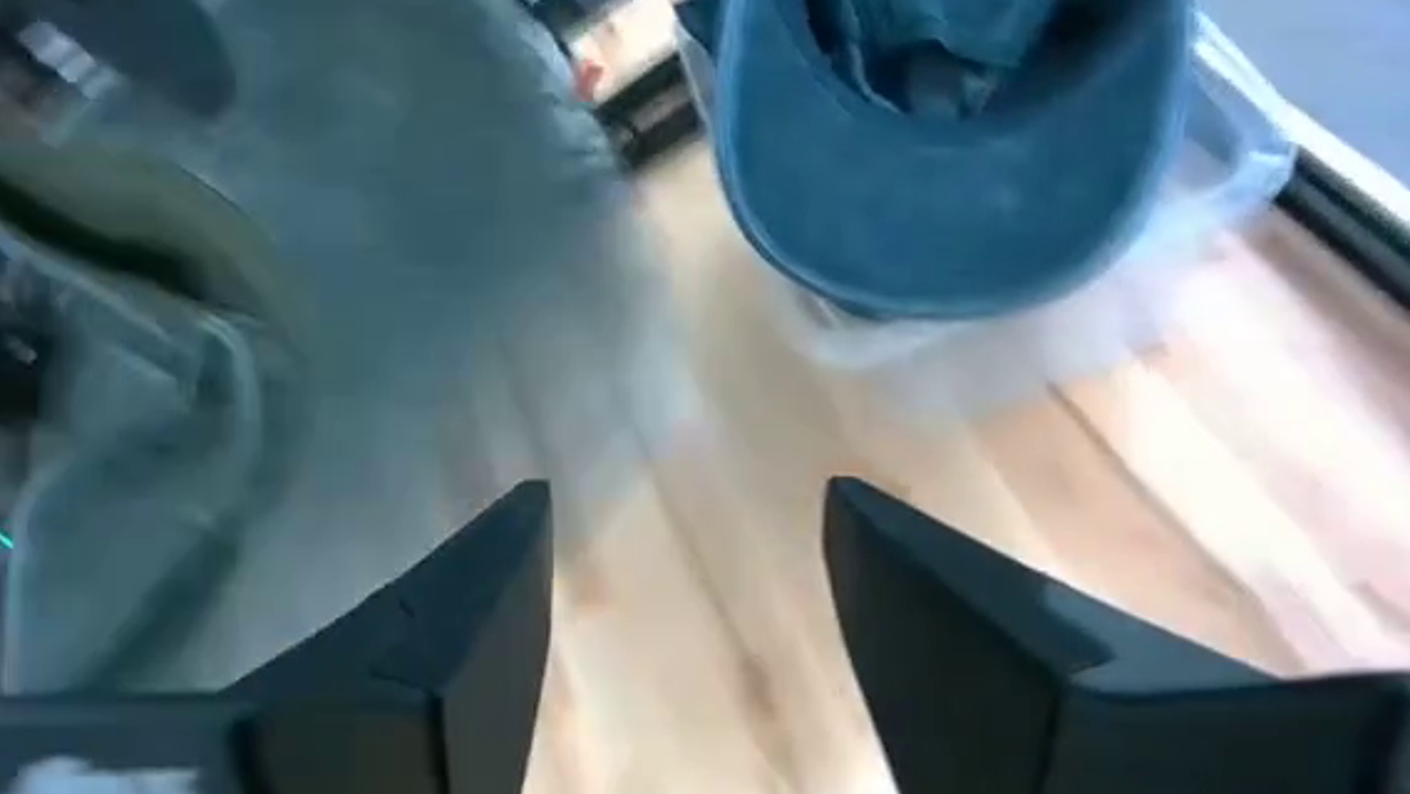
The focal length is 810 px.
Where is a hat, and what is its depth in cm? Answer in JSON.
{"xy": [956, 78], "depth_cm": 33.3}
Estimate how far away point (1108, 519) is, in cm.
37.9
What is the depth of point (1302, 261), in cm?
38.4
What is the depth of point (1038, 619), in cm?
6.7
